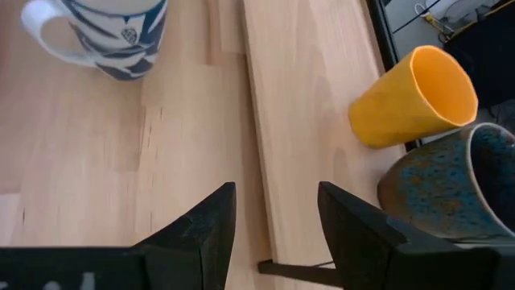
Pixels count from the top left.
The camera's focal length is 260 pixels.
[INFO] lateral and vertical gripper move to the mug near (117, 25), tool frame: Left: 12 cm, up: 7 cm.
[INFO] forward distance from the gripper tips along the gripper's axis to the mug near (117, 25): 12 cm.
